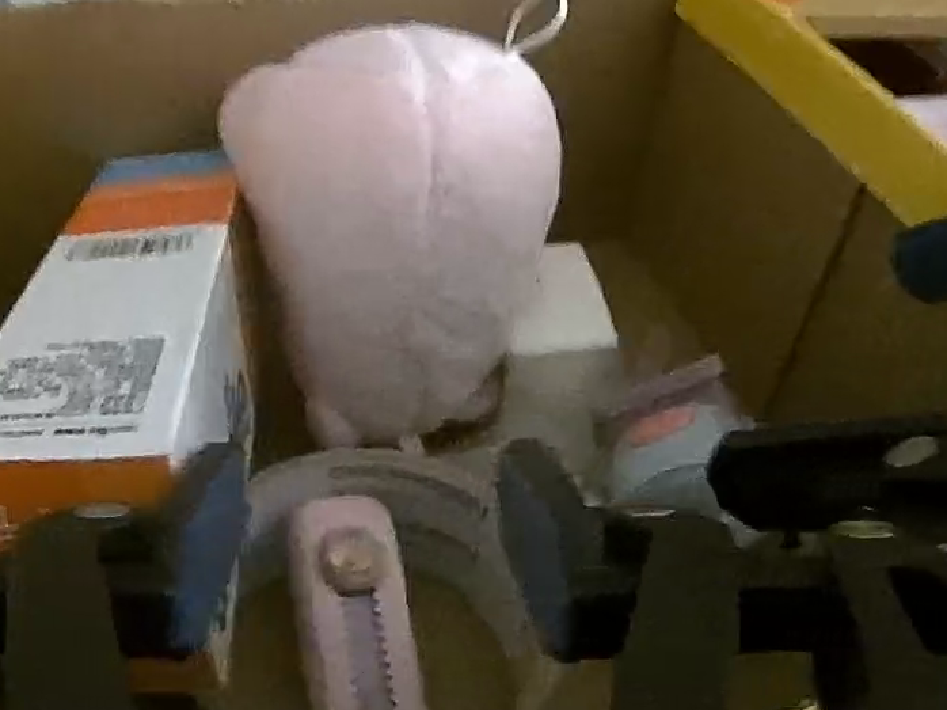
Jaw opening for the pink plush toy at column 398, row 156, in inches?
Approximately 2.8 inches.

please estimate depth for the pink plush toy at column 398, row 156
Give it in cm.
It's roughly 21.9 centimetres from the lens.

